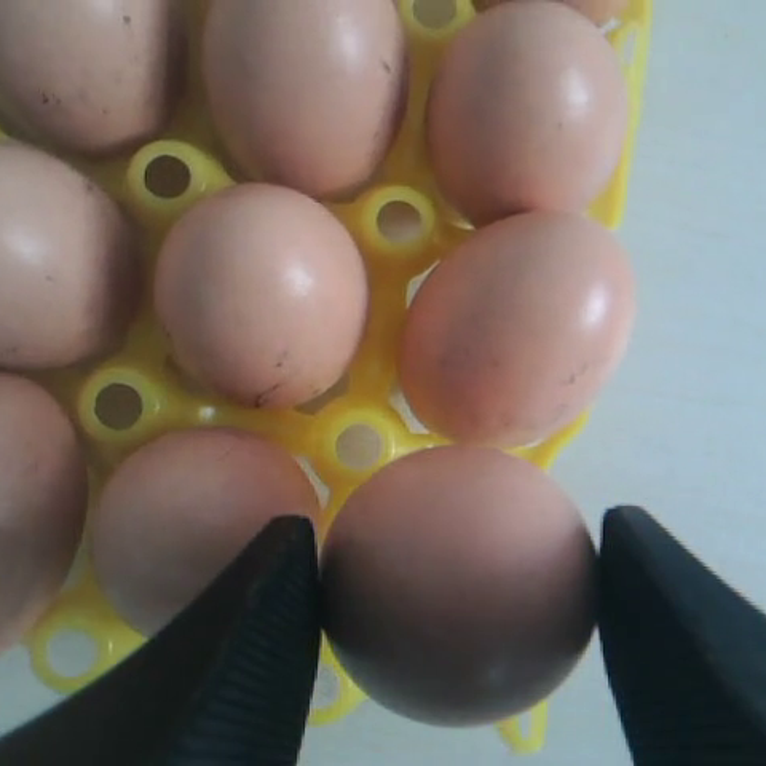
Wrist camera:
In reality, the brown egg at <457, 559> is four centimetres wide.
